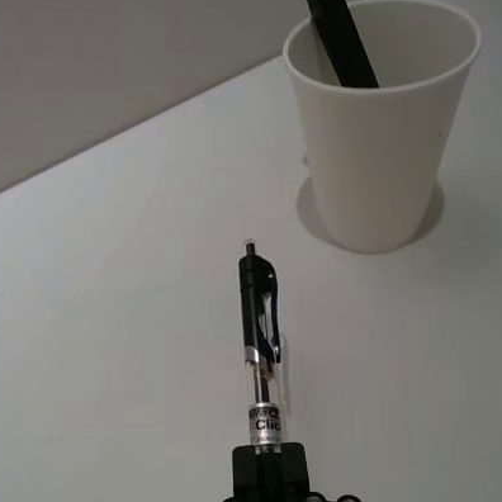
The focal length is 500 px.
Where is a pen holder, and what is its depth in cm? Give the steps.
Position in the image: (386, 136)
Endpoints: (296, 93), (445, 143)
Apparent size = √((445 − 296)² + (143 − 93)²) = 157 px
Actual size ≈ 7.8 cm
Depth = focal length × actual size ÷ apparent size = 500 × 7.8 ÷ 157 = 24.8 cm
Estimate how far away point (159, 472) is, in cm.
23.2
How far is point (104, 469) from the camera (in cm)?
23.5
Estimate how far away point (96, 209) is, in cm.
35.8
